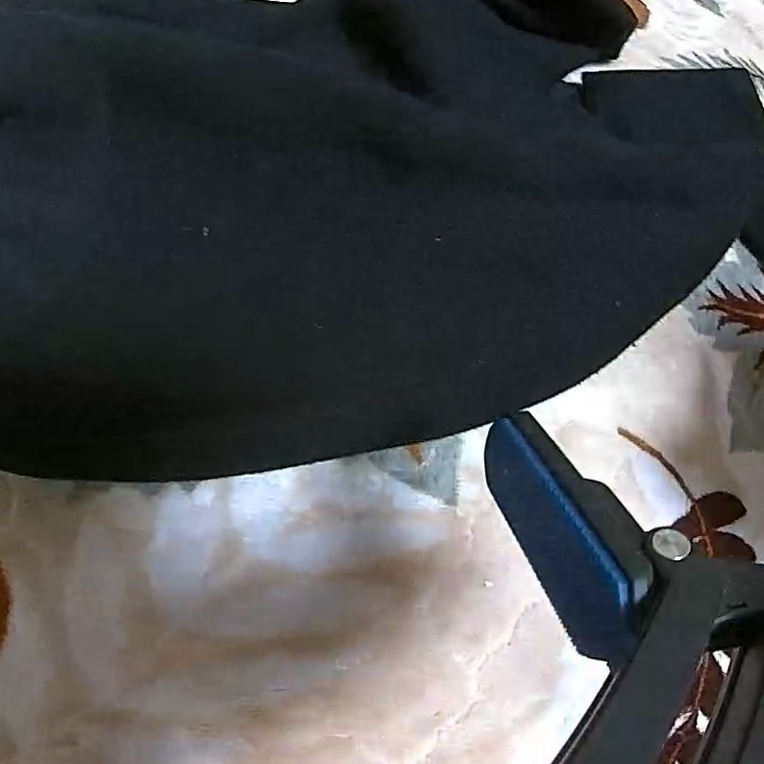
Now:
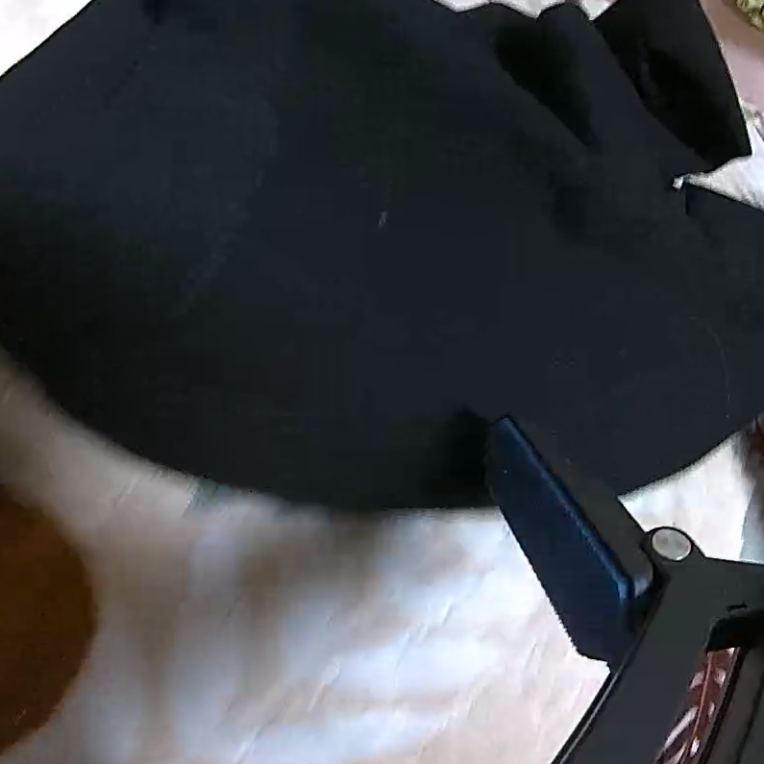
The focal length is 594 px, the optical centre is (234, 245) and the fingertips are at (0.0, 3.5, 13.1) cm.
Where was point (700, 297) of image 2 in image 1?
[591, 194]
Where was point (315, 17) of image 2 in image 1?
[127, 76]
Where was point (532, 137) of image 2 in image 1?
[362, 100]
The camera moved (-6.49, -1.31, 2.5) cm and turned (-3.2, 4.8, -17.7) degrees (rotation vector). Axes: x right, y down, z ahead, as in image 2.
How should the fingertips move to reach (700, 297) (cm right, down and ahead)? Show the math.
Match in image 1: (591, 194)
Lens distortion: too large to triangulate
Estimated depth ≈ 18.4 cm
Right of the camera ≈ 18.8 cm
Down from the camera ≈ 2.1 cm
Offset = (right, down, depth) − fingertips = (18.8, 2.1, 18.4) − (0.0, 3.5, 13.1) = (18.8, -1.4, 5.3) cm
Between the fingers? no
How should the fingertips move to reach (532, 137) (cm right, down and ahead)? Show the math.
Match in image 1: (362, 100)
Lens distortion: too large to triangulate
Estimated depth ≈ 18.1 cm
Right of the camera ≈ 10.1 cm
Down from the camera ≈ -3.7 cm
Offset = (right, down, depth) − fingertips = (10.1, -3.7, 18.1) − (0.0, 3.5, 13.1) = (10.1, -7.2, 5.0) cm
Between the fingers? no
